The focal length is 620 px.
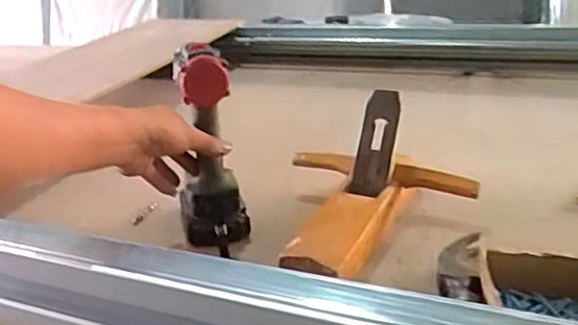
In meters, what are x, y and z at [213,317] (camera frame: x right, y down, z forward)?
(-0.059, 0.113, 0.478)

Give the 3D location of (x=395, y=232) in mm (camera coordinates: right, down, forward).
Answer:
(119, 77, 757)

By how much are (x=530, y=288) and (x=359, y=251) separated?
0.516 ft

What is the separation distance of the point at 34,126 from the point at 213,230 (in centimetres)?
29.5

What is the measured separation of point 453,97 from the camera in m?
1.207

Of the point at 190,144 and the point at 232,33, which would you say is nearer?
the point at 190,144

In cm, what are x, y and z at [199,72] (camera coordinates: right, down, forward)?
(-10.0, -10.0, 67.6)

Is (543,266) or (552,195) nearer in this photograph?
(543,266)

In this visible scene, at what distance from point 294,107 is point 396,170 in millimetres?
462

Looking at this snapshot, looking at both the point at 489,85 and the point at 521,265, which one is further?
the point at 489,85

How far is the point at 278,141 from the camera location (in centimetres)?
106.1

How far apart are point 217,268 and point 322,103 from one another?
72.3 cm

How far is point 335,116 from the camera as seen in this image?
1.130 m

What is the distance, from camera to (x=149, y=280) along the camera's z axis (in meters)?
0.496

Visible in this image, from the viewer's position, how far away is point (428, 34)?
1.382m

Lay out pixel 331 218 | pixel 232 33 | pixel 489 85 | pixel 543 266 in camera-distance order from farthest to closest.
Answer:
1. pixel 232 33
2. pixel 489 85
3. pixel 331 218
4. pixel 543 266

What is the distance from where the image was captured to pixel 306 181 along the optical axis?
2.911 feet

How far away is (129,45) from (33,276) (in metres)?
0.983

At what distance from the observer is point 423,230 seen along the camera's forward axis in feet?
2.487

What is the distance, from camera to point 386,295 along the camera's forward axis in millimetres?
494

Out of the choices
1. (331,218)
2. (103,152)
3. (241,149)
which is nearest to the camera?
(103,152)

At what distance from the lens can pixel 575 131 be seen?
99.4 cm

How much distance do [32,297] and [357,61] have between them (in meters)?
1.086
